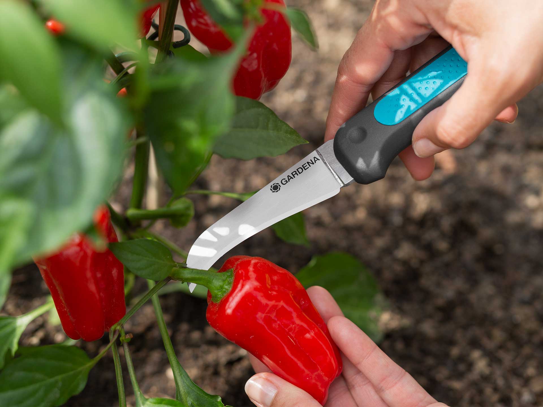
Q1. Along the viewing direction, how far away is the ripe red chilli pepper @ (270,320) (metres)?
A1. 0.333 m

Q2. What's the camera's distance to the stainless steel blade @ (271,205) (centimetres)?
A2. 33.7 cm

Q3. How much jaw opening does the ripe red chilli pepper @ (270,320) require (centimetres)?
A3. 4.1 cm

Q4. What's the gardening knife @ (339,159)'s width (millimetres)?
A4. 25 mm

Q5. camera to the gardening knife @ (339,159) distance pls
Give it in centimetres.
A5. 33.9 cm

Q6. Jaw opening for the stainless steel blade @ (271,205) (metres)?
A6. 0.017 m

